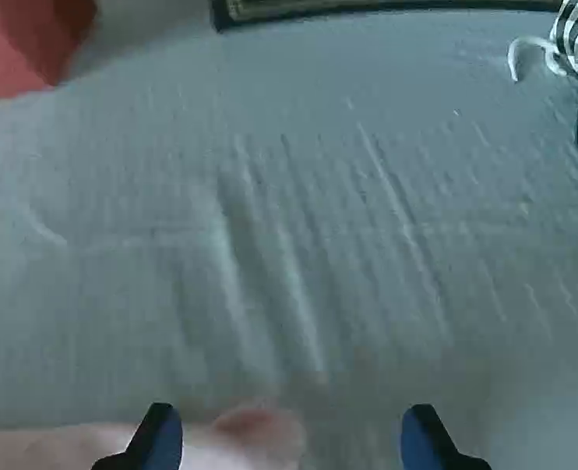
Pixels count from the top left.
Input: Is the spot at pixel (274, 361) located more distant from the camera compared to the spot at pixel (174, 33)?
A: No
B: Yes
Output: A
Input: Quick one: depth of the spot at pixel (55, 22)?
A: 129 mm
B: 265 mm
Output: B
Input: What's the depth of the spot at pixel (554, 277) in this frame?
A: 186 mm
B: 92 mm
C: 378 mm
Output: A
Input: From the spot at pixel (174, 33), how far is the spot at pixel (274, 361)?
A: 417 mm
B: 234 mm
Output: B
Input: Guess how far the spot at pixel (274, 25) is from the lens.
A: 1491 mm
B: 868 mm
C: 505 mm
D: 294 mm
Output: D
